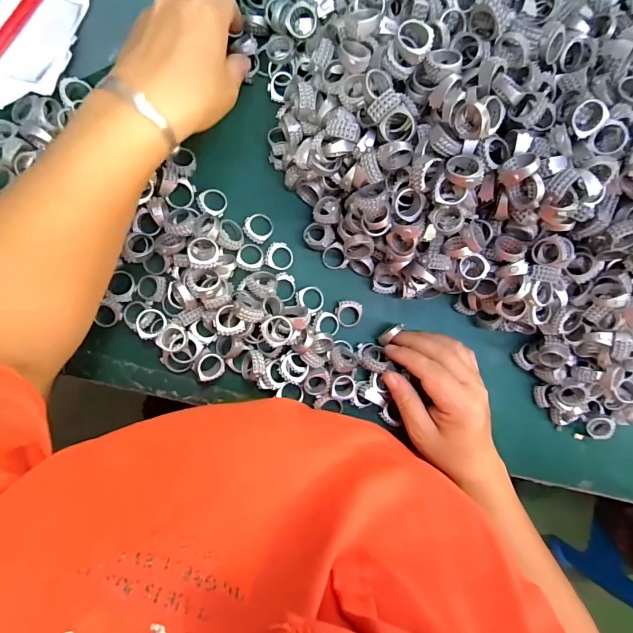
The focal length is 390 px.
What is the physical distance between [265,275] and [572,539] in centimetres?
114.7

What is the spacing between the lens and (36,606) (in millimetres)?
122

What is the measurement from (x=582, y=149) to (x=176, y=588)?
0.335 metres

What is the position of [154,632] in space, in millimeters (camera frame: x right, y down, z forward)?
(-52, 101, 129)

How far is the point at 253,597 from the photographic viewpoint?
15.8 cm

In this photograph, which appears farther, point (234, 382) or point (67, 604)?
point (234, 382)

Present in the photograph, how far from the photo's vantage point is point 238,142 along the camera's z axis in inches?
13.19

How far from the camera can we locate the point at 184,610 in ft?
0.459

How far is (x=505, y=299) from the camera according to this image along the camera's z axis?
313 millimetres

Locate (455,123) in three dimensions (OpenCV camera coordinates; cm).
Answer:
(9.3, -12.9, 25.6)

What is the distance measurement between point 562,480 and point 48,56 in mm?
573

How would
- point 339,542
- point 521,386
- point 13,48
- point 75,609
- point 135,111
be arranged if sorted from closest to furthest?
point 75,609, point 339,542, point 135,111, point 13,48, point 521,386

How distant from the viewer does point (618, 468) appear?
1.276 feet

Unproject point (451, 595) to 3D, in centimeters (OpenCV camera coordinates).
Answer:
(7.0, 14.4, 20.6)

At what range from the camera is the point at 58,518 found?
0.154 metres

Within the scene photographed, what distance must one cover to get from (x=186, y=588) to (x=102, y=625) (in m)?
0.030

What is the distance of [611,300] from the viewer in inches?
11.62

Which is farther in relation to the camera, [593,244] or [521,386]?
[521,386]

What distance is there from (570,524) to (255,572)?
1142mm

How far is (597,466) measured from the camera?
0.383 metres

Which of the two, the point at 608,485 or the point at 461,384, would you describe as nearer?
the point at 461,384

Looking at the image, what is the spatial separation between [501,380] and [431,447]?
0.386 feet

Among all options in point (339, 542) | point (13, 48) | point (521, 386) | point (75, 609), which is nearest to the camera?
point (75, 609)
